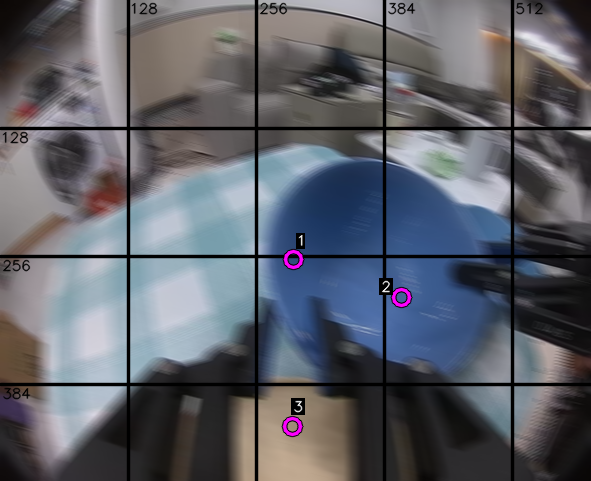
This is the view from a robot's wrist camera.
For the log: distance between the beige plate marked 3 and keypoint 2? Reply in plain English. The distance from the beige plate marked 3 to keypoint 2 is 15.1 centimeters.
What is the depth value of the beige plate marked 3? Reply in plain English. In this image, the depth of the beige plate marked 3 is roughly 15.1 centimeters.
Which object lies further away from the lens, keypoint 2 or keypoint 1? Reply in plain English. Of keypoint 2 and keypoint 1, the more distant from the viewpoint is keypoint 2.
